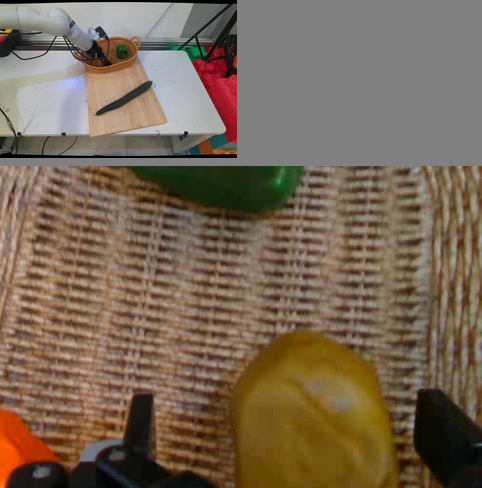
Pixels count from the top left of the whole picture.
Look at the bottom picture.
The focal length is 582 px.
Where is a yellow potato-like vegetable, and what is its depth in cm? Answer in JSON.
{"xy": [313, 418], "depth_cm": 17.3}
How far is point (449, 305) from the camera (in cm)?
22.1
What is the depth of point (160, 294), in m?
0.249
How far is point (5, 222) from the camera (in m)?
0.256
